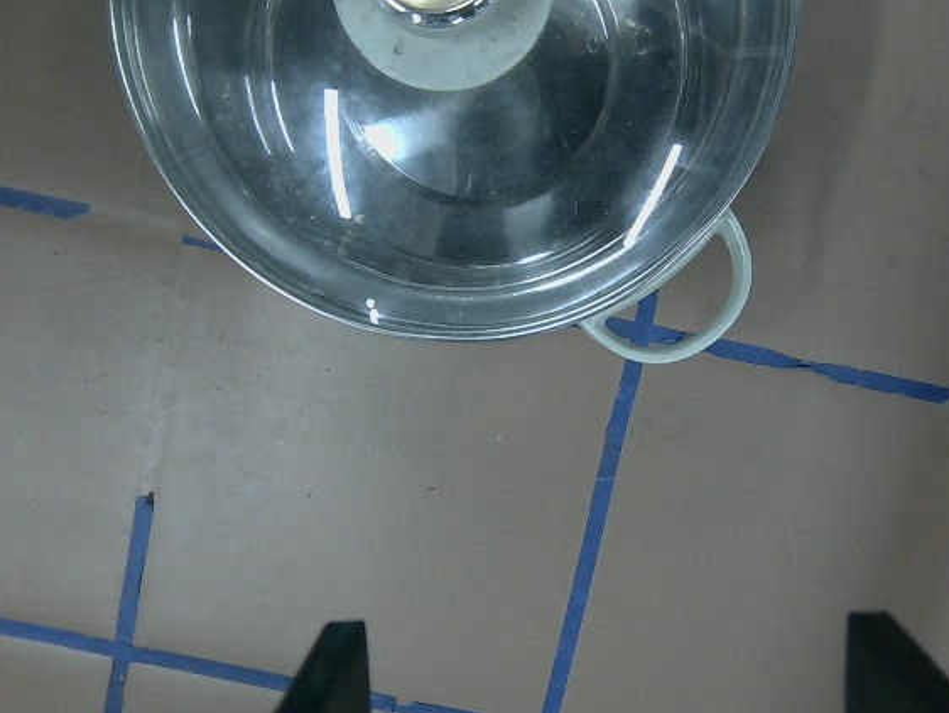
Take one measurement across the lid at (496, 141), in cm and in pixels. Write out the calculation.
Real size ~ 21.9 cm
Endpoints: (147, 141), (765, 141)
Apparent size = 765 - 147 = 618 px
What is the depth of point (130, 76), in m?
0.27
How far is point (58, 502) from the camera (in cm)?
42.7
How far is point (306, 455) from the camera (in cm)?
42.6
